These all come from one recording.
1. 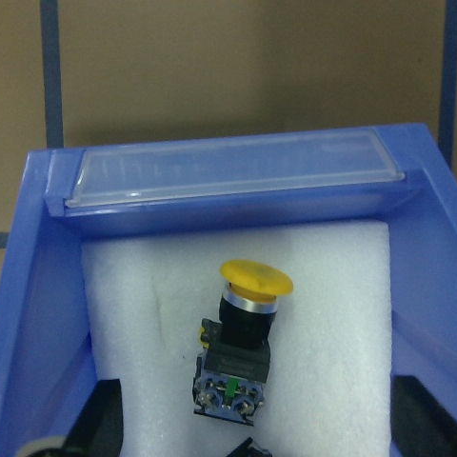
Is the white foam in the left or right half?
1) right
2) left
2

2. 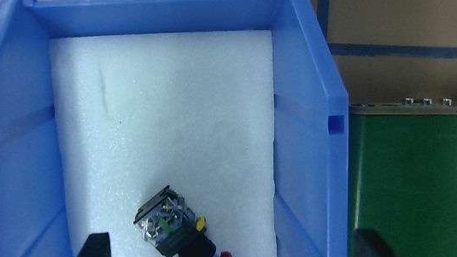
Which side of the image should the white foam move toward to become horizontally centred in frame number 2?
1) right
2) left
1

